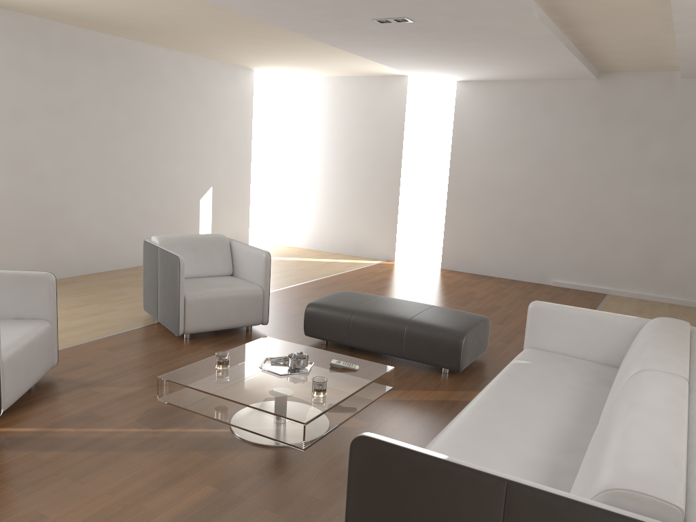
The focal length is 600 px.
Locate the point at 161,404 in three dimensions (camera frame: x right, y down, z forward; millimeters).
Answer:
(-1059, 816, 3422)

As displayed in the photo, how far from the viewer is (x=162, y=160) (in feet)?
24.2

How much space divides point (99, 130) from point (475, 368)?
4.77 meters

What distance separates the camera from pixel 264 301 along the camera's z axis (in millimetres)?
4868

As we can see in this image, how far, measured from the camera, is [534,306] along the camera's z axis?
361 centimetres

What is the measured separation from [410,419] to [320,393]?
757 millimetres

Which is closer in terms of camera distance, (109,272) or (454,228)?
(109,272)

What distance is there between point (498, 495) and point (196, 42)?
6282 millimetres

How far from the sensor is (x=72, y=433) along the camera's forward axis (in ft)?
9.93

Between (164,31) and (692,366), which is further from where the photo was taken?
(164,31)

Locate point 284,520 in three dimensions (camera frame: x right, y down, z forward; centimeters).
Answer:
(-25, 104, 241)

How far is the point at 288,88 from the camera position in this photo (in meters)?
9.21

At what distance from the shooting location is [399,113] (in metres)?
8.36

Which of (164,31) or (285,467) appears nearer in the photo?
(285,467)

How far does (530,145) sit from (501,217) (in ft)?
3.19

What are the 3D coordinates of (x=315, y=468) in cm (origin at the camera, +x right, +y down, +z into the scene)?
(-15, 97, 283)

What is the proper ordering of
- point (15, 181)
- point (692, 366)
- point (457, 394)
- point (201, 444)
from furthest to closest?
point (15, 181) → point (457, 394) → point (201, 444) → point (692, 366)

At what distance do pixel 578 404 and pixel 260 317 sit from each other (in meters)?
2.72

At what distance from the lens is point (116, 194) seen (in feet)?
22.5

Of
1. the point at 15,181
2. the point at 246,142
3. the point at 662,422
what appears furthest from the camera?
the point at 246,142

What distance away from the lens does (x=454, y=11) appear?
4.29 metres

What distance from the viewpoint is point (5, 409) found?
308cm

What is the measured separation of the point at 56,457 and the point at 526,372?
7.68 feet
